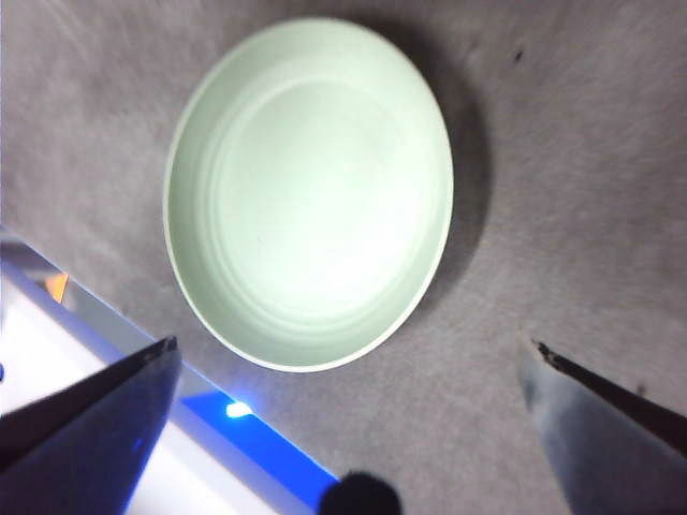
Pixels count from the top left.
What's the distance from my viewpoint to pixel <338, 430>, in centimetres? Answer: 28.8 centimetres
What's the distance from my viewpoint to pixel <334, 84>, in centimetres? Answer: 27.8 centimetres
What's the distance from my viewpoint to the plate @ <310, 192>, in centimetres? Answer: 28.8 centimetres
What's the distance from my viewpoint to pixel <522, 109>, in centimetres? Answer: 23.7 centimetres
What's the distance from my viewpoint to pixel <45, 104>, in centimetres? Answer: 43.6 centimetres
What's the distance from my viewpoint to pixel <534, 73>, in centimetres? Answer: 23.4 centimetres
